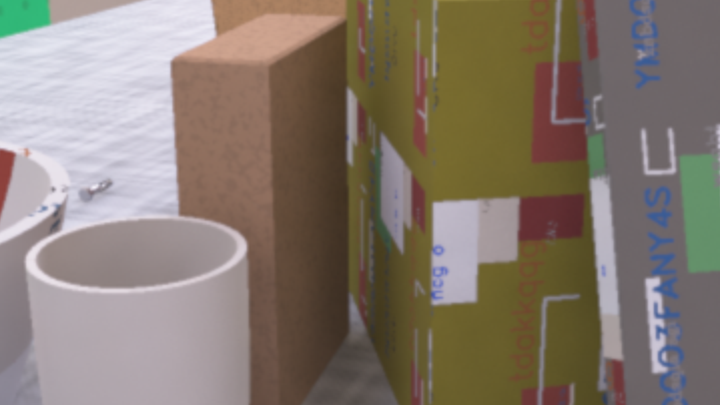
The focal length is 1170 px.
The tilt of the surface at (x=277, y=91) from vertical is 0°.
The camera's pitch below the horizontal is 18°.
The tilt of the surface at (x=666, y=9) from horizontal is 69°.
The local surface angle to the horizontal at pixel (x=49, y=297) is 90°.
